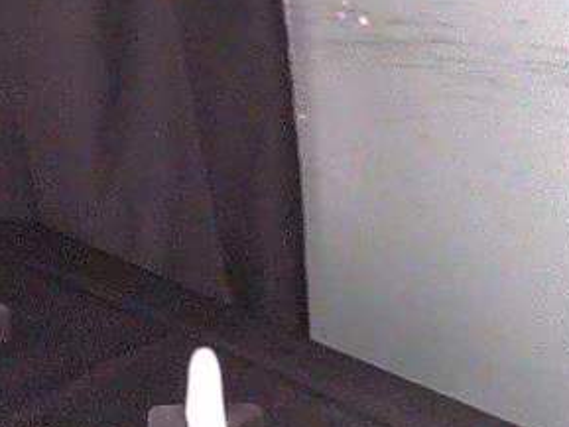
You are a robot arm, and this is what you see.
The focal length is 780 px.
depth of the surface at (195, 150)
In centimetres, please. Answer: about 89.7 centimetres
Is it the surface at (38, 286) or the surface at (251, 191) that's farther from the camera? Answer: the surface at (251, 191)
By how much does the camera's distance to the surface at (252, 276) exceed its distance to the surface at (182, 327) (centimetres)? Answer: about 34.5 centimetres
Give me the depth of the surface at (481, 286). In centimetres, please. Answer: about 83.8 centimetres
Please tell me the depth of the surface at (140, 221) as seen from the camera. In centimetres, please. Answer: about 89.8 centimetres
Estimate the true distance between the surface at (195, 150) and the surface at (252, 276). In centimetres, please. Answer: about 16.7 centimetres
